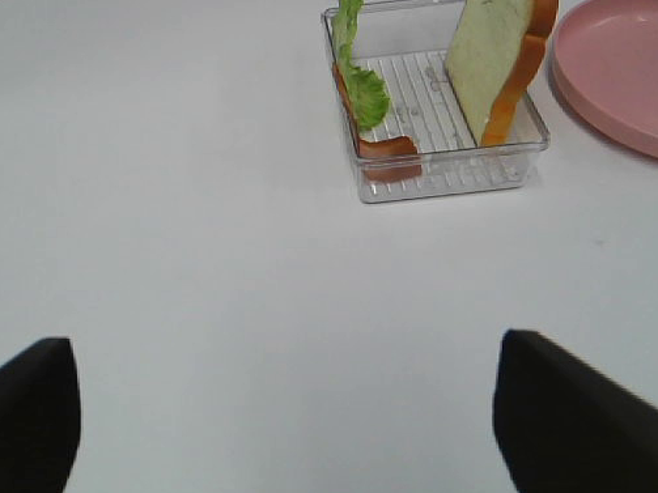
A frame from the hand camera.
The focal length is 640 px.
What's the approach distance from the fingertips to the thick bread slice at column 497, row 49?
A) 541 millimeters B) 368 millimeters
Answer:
B
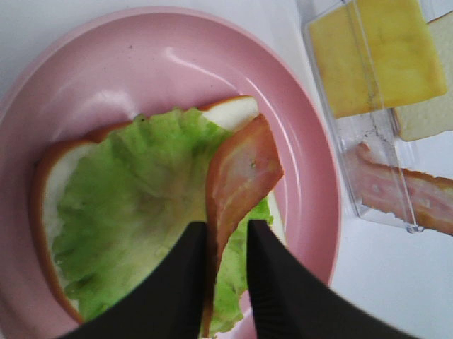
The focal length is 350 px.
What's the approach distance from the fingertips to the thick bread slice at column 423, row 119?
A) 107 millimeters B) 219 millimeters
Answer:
B
